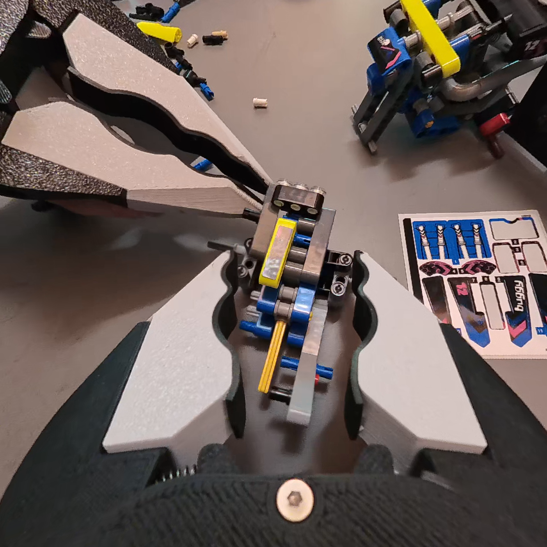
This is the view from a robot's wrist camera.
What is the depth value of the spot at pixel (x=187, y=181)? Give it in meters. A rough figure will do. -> ~0.14 m
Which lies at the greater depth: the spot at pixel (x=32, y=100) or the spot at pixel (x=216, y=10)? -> the spot at pixel (x=216, y=10)
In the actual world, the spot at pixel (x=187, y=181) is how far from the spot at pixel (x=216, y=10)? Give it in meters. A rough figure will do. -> ~0.24 m
